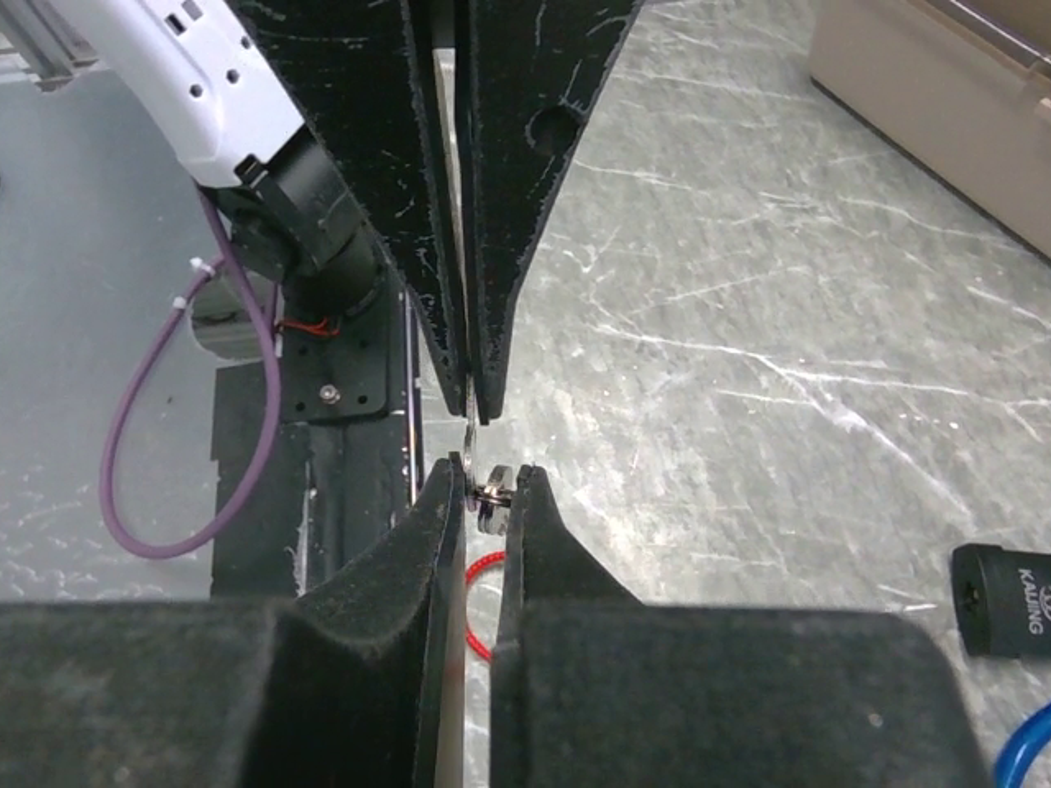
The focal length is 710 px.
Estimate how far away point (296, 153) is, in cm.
35.2
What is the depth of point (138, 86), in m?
0.318
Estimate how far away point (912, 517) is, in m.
0.405
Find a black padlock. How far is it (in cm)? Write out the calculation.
Position in the image: (1010, 586)
Edge pixels: (1047, 655), (1049, 553)
Apparent size = √((1049 − 1047)² + (655 − 553)²) = 102 px
Real size ≈ 5.1 cm
Distance from the camera = focal length × real size ÷ apparent size = 710 × 5.1 ÷ 102 = 35.5 cm
